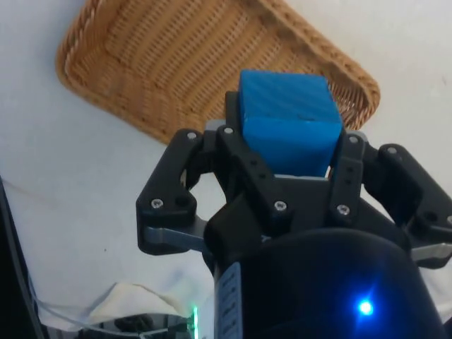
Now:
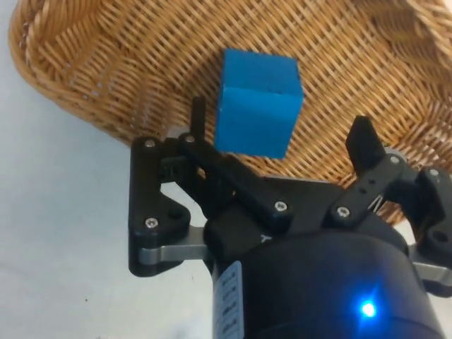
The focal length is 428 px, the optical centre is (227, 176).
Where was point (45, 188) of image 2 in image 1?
[72, 163]
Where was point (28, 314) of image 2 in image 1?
[61, 266]
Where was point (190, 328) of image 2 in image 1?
[185, 271]
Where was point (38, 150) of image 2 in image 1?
[67, 135]
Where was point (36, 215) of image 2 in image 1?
[66, 184]
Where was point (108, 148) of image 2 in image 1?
[115, 131]
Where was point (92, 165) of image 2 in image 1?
[104, 144]
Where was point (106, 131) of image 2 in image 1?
[115, 116]
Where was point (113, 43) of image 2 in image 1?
[115, 60]
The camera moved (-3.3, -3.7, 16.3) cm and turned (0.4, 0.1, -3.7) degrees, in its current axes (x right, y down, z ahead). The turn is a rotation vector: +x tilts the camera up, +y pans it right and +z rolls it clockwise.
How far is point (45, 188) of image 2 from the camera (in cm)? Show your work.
Same point in image 1: (72, 163)
Lens distortion: small
With the camera's turn undone = (72, 163) rotated by (-0.4, -0.1, 3.7) degrees = (72, 156)
Shift in y = 156 − 188 = -32 px
Pixels from centre = 156 − 176 = -20 px
Depth = (focal length × move down − pixels from centre × move ahead) / shift = (428 × (-3.7) − (-20) × 16.3) / (-32) = (-1583.6 − (-326)) / (-32) = -1257.6 / (-32) = 39.3 cm
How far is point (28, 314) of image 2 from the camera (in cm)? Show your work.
Same point in image 1: (61, 266)
Lens distortion: small
With the camera's turn undone = (61, 266) rotated by (-0.4, -0.1, 3.7) degrees = (54, 258)
Shift in y = 258 − 314 = -56 px
Pixels from centre = 258 − 176 = 82 px
Depth = (focal length × move down − pixels from centre × move ahead) / shift = (428 × (-3.7) − 82 × 16.3) / (-56) = (-1583.6 − 1336.6) / (-56) = -2920.2 / (-56) = 52.1 cm
